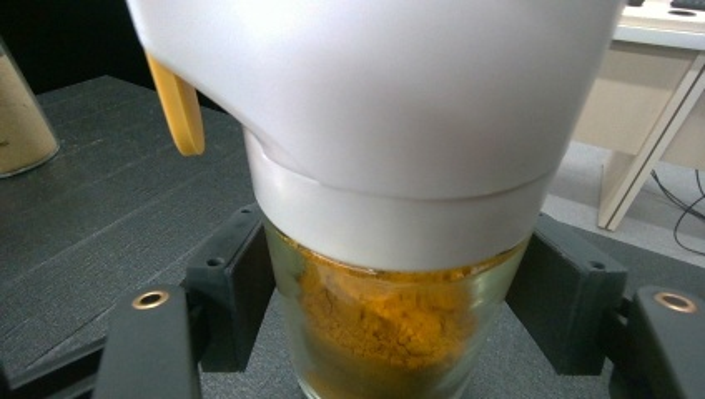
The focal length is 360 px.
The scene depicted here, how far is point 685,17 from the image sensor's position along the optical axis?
44.58 inches

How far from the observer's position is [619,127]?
1.290 meters

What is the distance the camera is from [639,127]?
1.259 m

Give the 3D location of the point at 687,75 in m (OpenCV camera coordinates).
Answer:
(1.044, -0.385, 1.119)

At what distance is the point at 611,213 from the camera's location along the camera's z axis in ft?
4.828

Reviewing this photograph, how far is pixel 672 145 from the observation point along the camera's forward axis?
1230mm

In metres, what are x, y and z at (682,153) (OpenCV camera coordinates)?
(1.128, -0.155, 1.225)

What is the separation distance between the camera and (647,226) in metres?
1.533

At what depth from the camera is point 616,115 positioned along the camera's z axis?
50.35 inches

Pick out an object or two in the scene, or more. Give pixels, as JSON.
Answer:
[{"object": "white lid", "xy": [374, 92]}]

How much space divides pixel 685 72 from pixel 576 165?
2.520 ft

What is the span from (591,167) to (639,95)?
2.268 feet

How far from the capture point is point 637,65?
3.861 feet
